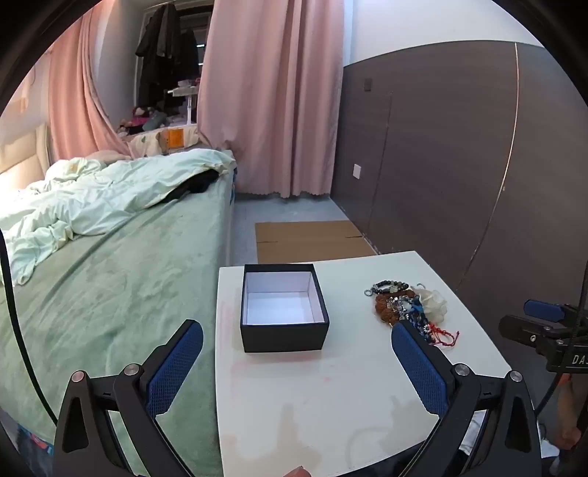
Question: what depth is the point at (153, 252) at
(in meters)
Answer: around 0.437 meters

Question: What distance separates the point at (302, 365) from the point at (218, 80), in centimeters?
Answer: around 166.1 centimeters

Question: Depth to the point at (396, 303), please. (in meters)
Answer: around 0.333 meters

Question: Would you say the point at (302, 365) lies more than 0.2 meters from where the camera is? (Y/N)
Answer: Y

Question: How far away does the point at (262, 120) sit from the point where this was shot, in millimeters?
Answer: around 1392 millimeters

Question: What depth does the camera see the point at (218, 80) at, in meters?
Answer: around 1.119 meters

